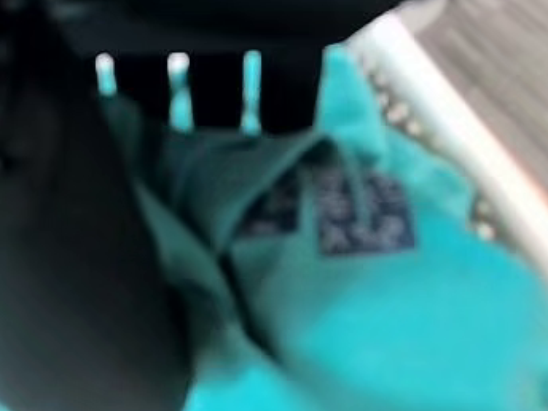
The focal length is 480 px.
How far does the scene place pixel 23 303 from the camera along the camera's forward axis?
0.05 meters

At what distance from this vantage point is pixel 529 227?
0.530 feet

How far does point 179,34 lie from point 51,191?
30 mm

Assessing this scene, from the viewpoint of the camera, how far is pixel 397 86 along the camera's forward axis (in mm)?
200

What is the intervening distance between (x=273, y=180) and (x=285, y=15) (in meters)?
0.04

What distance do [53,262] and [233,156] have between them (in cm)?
5.1

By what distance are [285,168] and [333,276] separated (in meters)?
0.02

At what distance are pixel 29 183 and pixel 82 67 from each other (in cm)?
1.8

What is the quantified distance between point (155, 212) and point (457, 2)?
1.05 meters

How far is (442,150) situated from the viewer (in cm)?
18.3

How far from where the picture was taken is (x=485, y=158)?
0.17 m

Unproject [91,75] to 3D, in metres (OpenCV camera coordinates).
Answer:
(-0.026, -0.018, 0.065)

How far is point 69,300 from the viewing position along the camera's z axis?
5.4 cm

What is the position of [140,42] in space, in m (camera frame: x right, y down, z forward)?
(-0.019, -0.023, 0.066)

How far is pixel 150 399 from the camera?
7.2 cm

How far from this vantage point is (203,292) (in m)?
0.08

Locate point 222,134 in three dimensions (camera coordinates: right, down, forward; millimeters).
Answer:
(-11, -15, 101)

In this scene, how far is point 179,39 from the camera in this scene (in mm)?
66
